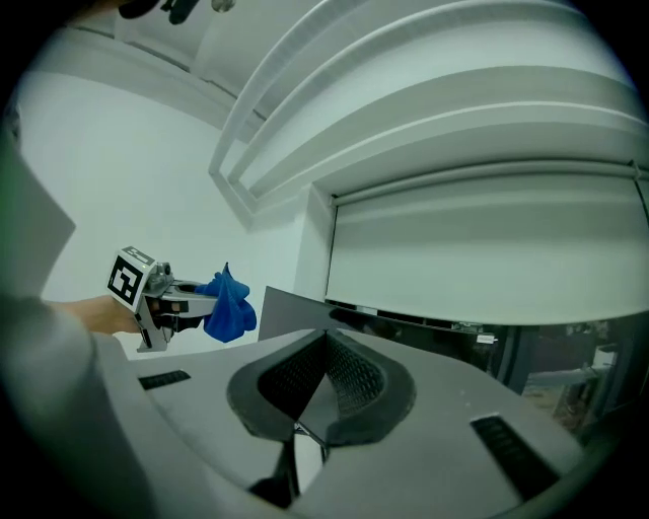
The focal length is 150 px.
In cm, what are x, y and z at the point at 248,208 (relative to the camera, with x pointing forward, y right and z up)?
(141.2, -76.8, 47.2)

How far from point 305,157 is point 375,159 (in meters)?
0.504

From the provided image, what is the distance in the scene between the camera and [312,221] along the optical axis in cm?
84.8

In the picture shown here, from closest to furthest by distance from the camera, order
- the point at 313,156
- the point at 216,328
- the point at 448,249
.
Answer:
the point at 216,328, the point at 448,249, the point at 313,156

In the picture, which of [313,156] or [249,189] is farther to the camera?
[249,189]

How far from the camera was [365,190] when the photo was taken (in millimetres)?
799

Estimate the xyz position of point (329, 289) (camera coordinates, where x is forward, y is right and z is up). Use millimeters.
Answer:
(864, 20, -196)

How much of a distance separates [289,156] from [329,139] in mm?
320

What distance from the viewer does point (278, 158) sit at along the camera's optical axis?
100.2 centimetres

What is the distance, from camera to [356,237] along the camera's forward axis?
81.8 centimetres

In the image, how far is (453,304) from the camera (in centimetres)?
45.0

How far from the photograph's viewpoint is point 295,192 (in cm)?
98.1

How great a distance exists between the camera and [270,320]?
49.7cm

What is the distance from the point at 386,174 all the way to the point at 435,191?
0.803 ft

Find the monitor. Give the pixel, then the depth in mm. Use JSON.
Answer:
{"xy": [293, 307], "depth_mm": 424}

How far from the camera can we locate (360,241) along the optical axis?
0.796 metres

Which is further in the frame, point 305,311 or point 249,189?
point 249,189

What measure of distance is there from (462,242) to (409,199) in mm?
316
